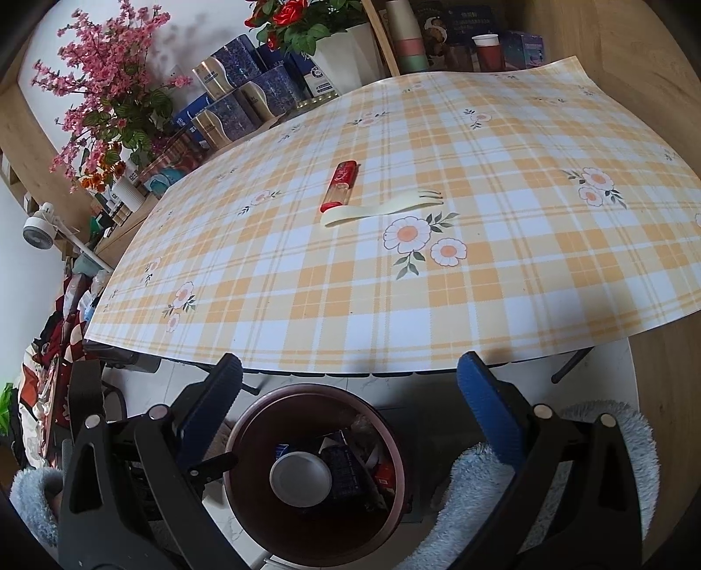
the pale plastic fork at x=381, y=211 distance to camera ... 24 cm
which nearer the red lighter at x=340, y=187 or the spot at pixel x=155, y=297 ... The red lighter at x=340, y=187
depth to the spot at pixel x=279, y=312 ... 21 cm
sensor-to-spot at pixel x=327, y=176 distance ... 31 cm
camera-to-spot at pixel x=322, y=61 distance ... 46 cm
distance from camera to the spot at pixel x=147, y=350 ... 26 cm
the spot at pixel x=147, y=350–the pale plastic fork at x=381, y=211 distance ... 32 cm
estimated depth of the spot at pixel x=514, y=137 ... 24 cm
